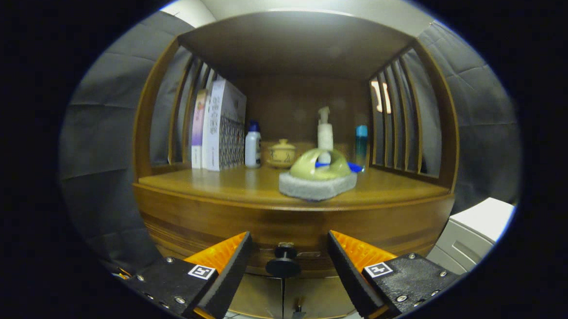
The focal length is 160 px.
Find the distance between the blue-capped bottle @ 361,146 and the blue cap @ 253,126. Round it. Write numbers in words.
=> Twelve inches.
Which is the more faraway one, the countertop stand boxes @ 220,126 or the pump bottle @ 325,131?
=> The pump bottle.
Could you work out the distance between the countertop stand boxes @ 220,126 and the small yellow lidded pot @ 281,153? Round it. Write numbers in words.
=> Seven inches.
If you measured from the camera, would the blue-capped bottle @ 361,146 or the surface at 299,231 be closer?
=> The surface at 299,231.
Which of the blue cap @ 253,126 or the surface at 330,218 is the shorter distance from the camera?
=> The surface at 330,218.
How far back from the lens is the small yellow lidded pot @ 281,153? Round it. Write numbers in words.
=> Sixteen inches.
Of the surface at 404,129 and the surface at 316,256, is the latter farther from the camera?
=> No.
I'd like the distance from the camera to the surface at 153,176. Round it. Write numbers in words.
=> Nine inches.
